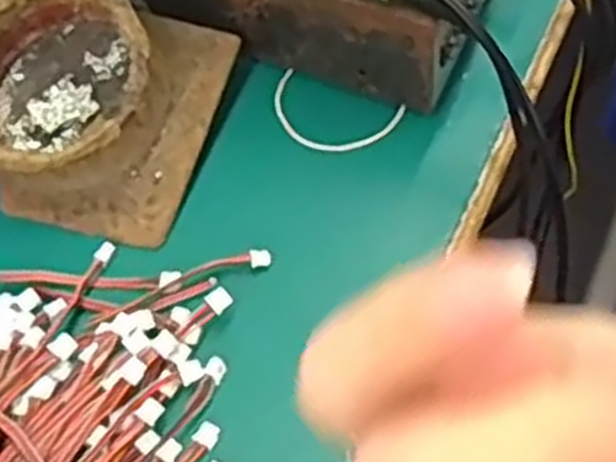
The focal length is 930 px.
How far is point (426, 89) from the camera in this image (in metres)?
0.396

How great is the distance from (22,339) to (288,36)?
16.4cm

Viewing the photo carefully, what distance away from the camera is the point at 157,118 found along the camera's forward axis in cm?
41.1

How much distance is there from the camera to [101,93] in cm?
42.2

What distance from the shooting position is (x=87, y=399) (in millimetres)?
363

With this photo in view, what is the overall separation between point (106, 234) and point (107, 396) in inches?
2.94

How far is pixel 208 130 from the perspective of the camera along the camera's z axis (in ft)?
1.352

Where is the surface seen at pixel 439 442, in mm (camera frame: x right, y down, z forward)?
(18, 29, 132)

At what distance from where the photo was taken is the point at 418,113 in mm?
420

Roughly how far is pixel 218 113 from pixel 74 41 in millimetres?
75

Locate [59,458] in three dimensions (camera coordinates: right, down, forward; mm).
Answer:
(-86, 79, 353)

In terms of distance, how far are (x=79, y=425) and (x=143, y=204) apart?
9.5cm

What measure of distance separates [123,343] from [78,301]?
0.117 ft

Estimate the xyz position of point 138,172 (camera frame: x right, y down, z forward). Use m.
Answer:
(-0.072, -0.026, 0.410)

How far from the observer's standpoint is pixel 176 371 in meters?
0.372

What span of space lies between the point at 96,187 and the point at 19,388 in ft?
0.292

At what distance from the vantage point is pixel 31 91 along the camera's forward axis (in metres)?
0.428

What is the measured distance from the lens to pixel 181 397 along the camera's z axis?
370 millimetres
